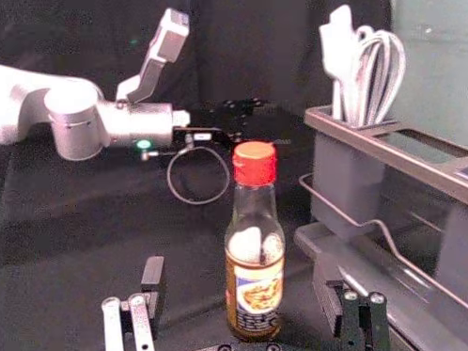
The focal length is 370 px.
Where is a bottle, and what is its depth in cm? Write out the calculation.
Pixel: (254, 281)
Edge pixels: (225, 240), (284, 240)
Size in pixels = 284 - 225 = 59 px
Real size ~ 4.4 cm
Depth = focal length * real size / size in pixels = 370 * 4.4 / 59 = 27.6 cm
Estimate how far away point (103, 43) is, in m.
0.82
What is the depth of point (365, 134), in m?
0.31
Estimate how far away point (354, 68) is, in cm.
33.3
